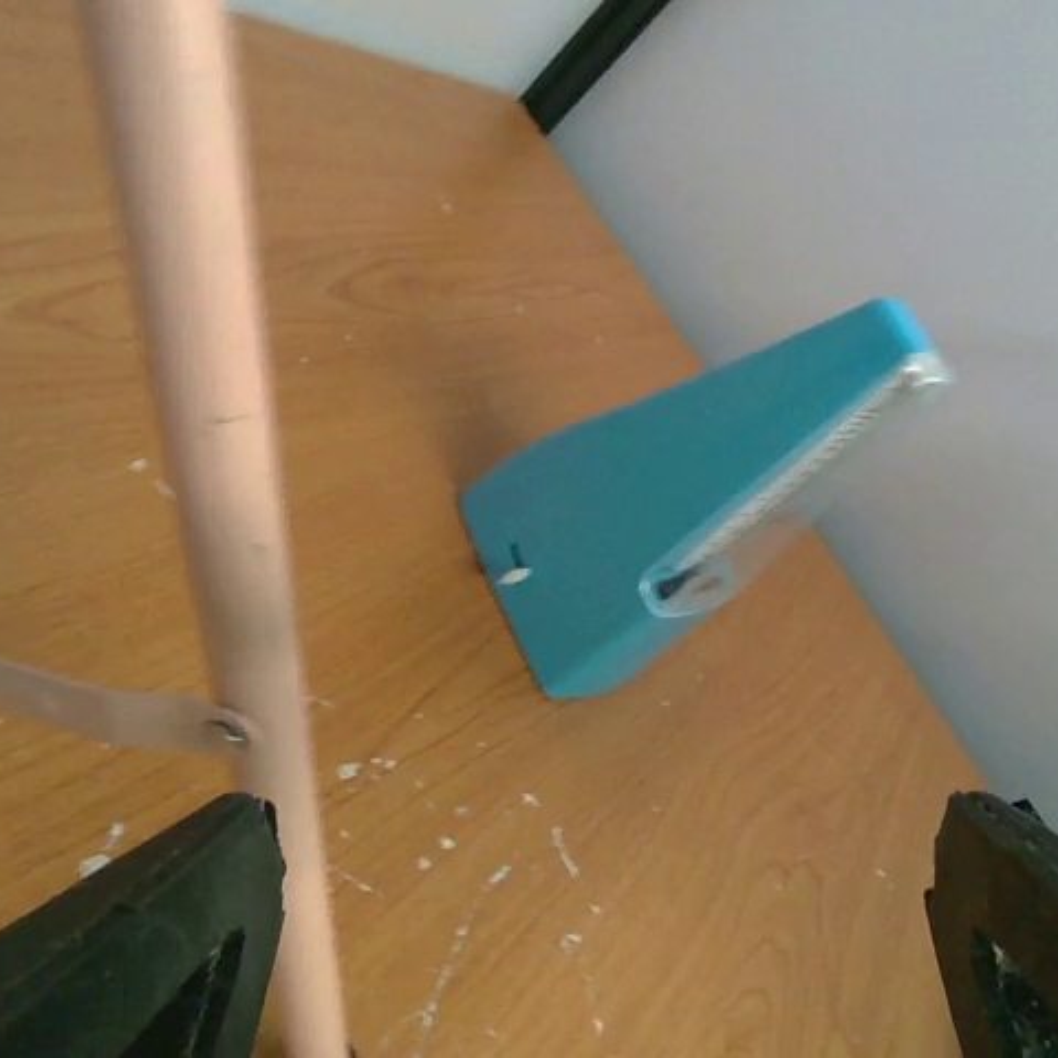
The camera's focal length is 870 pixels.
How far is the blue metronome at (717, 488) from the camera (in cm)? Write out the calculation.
True size ≈ 20.1 cm
Endpoints: (501, 605), (944, 366)
Size in the image = sqrt((944 - 501)^2 + (605 - 366)^2) = 503 px
Depth = focal length * true size / size in the image = 870 * 20.1 / 503 = 34.8 cm
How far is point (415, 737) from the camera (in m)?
0.312
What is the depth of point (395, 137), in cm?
53.3
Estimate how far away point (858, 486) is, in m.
0.718
